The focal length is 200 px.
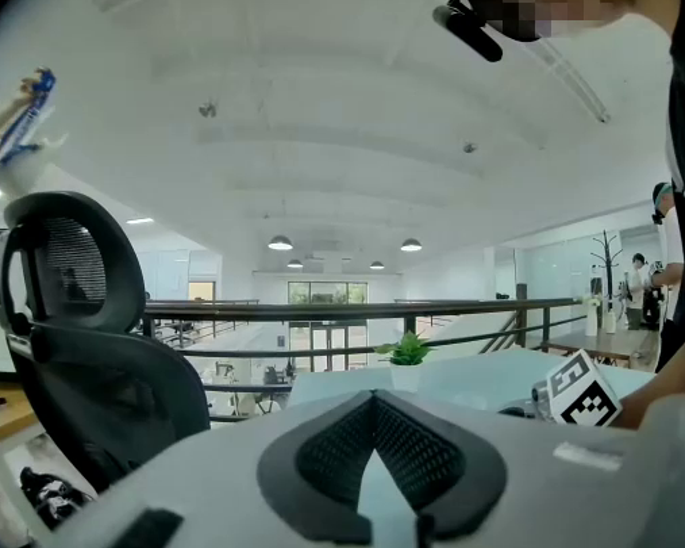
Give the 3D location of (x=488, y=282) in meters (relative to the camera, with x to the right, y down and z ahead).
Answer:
(3.258, 0.128, 3.898)

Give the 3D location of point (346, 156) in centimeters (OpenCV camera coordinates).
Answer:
(3.8, -223.6, 364.7)

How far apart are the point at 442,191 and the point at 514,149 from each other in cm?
190.1

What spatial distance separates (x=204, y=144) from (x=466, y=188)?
543.4 centimetres

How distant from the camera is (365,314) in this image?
38.90 inches

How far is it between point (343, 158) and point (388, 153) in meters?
0.850

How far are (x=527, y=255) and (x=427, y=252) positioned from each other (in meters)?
2.835

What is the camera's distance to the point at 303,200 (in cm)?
498.4

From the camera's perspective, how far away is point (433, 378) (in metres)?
0.673

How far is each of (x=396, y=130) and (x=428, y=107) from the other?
2.205 ft

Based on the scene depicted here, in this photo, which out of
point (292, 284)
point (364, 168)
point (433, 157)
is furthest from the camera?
point (292, 284)

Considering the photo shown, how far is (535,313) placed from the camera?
10.333 ft

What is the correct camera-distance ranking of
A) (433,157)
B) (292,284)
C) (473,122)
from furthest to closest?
1. (292,284)
2. (433,157)
3. (473,122)

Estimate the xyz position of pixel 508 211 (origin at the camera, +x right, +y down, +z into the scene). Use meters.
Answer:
(3.288, -1.345, 3.279)

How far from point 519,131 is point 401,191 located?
2761 millimetres

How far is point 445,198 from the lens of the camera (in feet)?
15.303

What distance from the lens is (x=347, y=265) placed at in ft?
21.003

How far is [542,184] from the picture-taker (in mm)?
2495

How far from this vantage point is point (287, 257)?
635.9 centimetres

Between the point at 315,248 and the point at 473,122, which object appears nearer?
the point at 473,122

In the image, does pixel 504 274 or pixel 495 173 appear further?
pixel 504 274

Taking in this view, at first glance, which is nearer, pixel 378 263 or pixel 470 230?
pixel 470 230

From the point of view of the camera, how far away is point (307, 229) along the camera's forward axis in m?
6.029
